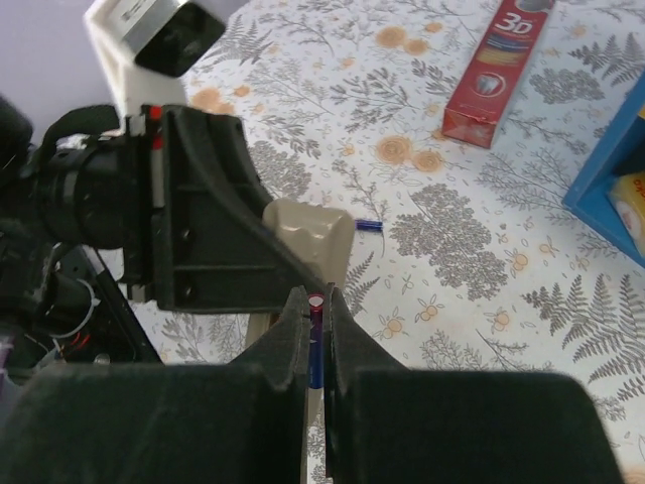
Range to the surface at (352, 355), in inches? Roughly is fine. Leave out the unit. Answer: 3
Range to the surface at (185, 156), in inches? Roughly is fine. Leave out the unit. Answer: 7
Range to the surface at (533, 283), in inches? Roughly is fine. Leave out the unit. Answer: 14
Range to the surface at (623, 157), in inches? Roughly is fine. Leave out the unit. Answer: 13
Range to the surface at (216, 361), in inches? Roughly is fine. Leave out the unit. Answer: 15
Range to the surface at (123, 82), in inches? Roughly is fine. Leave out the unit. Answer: 7
